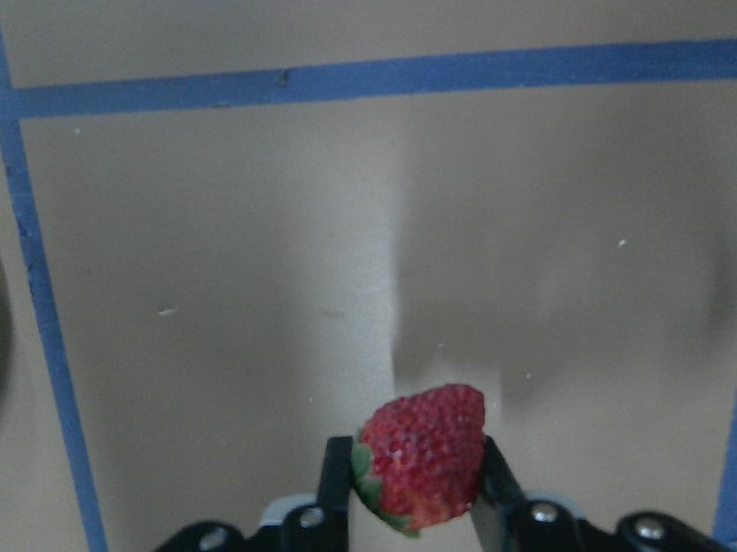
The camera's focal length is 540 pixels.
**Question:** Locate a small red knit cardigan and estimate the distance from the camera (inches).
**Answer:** Small red knit cardigan not visible

**Question:** Find the strawberry. Give the pixel, then the depth in inches.
**Answer:** (424, 451), 5 in

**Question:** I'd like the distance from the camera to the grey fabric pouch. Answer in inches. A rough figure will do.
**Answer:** No grey fabric pouch in this image

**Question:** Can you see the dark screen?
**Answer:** No

